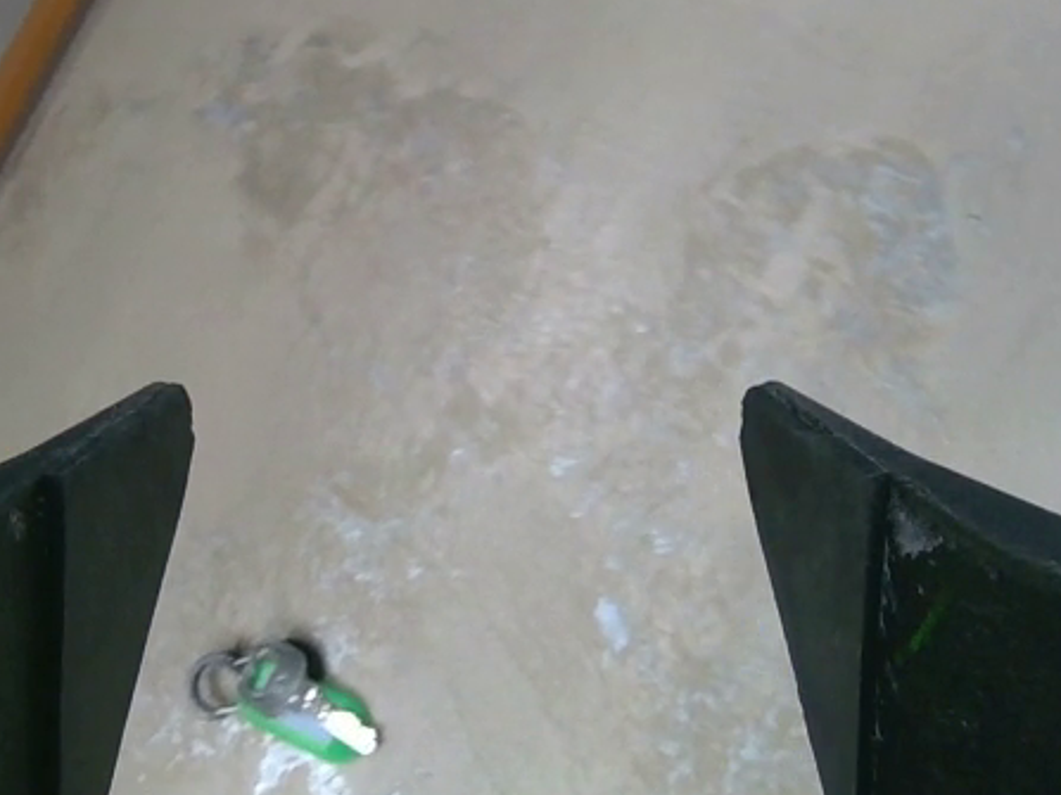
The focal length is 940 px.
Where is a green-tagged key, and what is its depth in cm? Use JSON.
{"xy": [321, 720], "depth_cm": 31.9}
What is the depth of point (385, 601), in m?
0.32
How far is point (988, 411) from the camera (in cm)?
27.0
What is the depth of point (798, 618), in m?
0.13
